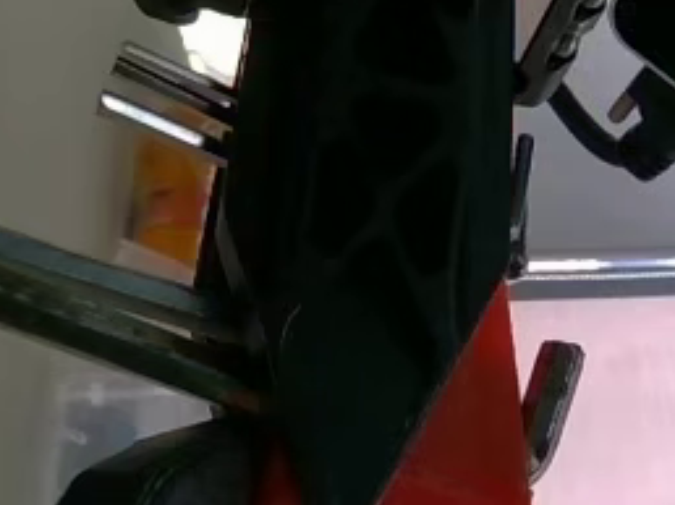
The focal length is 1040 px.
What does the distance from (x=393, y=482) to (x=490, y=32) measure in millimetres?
45

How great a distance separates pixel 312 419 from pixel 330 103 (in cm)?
3.0

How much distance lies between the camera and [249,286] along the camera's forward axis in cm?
9.9

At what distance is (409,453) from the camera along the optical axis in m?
0.101

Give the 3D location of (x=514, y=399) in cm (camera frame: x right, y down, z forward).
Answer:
(1.9, 1.5, 10.7)

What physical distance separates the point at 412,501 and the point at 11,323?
0.042 m

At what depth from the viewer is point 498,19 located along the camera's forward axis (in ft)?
0.348

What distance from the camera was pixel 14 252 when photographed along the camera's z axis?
10.5 centimetres

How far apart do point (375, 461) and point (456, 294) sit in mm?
17

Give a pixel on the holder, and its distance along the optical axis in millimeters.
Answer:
[417, 477], 101 millimeters

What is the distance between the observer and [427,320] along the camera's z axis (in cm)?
9.4

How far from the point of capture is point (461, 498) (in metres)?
0.102

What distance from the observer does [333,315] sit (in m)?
0.095

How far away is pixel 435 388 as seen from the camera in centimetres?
9.5

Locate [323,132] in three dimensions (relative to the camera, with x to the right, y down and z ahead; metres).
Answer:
(-0.001, -0.011, 0.099)
